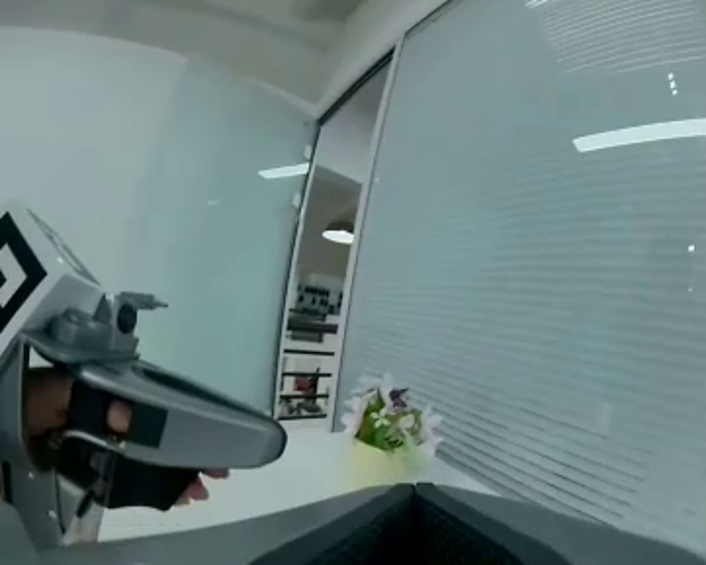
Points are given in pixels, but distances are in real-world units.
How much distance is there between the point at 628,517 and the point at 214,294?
1864 millimetres

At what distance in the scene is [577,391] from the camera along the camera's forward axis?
1.215 feet

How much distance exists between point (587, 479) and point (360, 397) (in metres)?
0.429

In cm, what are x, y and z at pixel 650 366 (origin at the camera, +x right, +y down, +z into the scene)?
(42.6, 10.5, 28.3)

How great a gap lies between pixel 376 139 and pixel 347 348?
822mm

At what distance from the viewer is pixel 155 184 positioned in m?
1.446

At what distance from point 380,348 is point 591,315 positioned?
1.974 ft

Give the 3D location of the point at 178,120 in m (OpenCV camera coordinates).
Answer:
(-0.956, -0.892, 1.497)

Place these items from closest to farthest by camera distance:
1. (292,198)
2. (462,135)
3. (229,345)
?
(462,135)
(229,345)
(292,198)

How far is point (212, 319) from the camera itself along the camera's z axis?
1.634 m

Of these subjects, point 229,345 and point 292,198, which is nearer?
point 229,345

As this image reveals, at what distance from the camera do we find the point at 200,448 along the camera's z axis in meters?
0.124

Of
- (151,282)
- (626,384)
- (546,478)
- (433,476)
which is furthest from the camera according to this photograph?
(151,282)

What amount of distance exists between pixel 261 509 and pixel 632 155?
830 mm

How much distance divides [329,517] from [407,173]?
3.222 feet

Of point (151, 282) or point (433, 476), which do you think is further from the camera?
point (151, 282)

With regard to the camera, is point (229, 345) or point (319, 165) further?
point (319, 165)

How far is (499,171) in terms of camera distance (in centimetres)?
62.2

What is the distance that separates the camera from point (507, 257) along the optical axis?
0.558 meters

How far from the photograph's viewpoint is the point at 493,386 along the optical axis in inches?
20.37

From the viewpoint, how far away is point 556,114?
514 mm

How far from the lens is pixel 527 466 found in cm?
40.7

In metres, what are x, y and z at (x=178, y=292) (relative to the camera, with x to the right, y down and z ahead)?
(-0.924, 0.027, 1.525)
